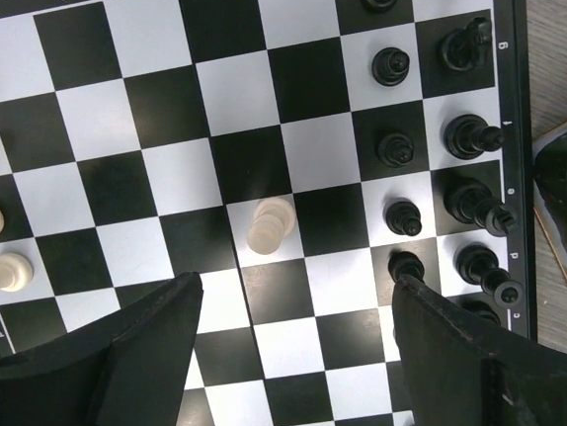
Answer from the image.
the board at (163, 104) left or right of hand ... left
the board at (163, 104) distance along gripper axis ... 8.1 cm
